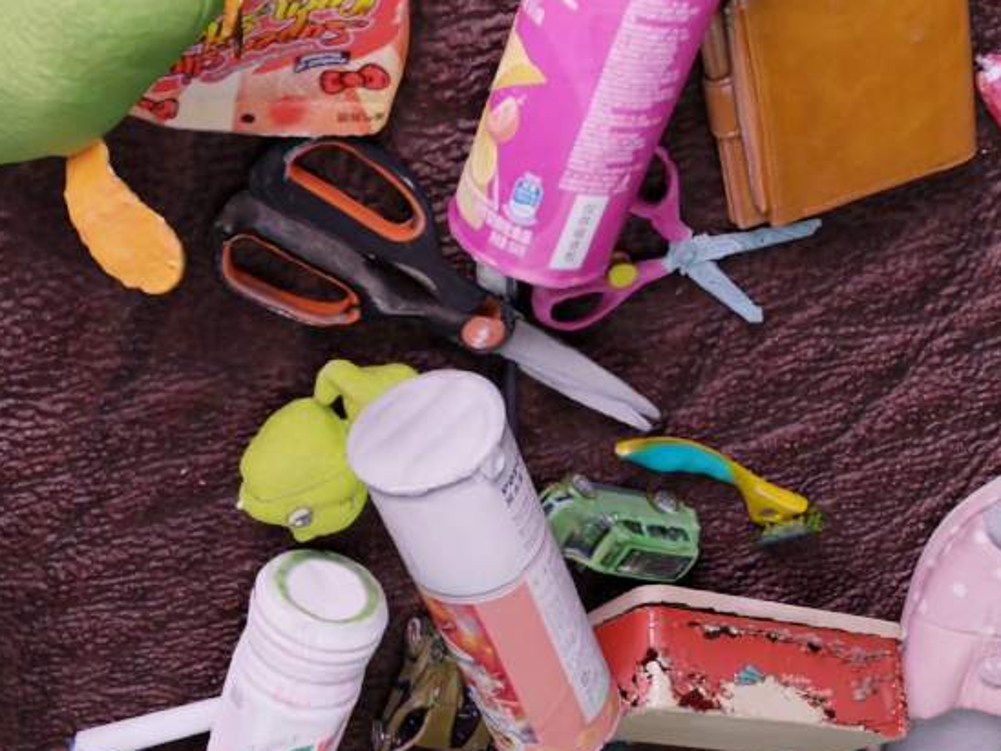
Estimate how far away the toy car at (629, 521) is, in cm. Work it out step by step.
Opposite edges: (540, 505), (700, 537)
Real size across the view ≈ 8.2 cm
Apparent size = √((700 − 540)² + (537 − 505)²) = 163 px
Focal length ≈ 1680 px
Depth = focal length × real size ÷ apparent size = 1680 × 8.2 ÷ 163 = 84.5 cm
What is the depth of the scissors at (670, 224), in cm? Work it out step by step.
Opposite edges: (533, 313), (818, 219)
Real size across the view ≈ 13.0 cm
Apparent size = √((818 − 533)² + (313 − 219)²) = 300 px
Depth = focal length × real size ÷ apparent size = 1680 × 13.0 ÷ 300 = 72.8 cm
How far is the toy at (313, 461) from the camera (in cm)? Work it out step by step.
Opposite edges: (366, 365), (297, 541)
Real size across the view ≈ 8.7 cm
Apparent size = √((366 − 297)² + (541 − 365)²) = 189 px
Depth = focal length × real size ÷ apparent size = 1680 × 8.7 ÷ 189 = 77.3 cm
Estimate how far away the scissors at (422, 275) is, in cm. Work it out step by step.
Opposite edges: (214, 266), (655, 406)
Real size across the view ≈ 19.6 cm
Apparent size = √((655 − 214)² + (406 − 266)²) = 463 px
Depth = focal length × real size ÷ apparent size = 1680 × 19.6 ÷ 463 = 71.1 cm
